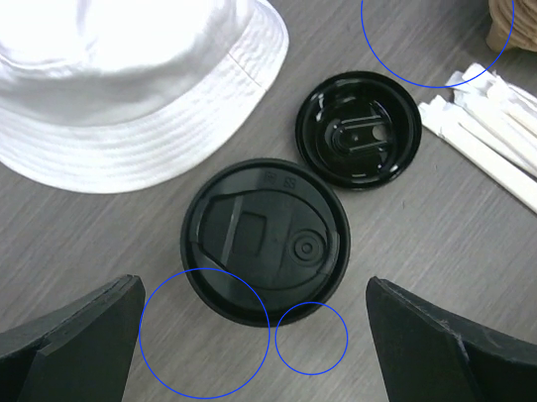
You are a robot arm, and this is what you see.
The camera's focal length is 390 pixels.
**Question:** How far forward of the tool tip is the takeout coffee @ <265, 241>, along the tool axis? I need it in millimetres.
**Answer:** roughly 40 millimetres

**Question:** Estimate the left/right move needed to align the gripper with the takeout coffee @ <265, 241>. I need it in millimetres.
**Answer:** right by 4 millimetres

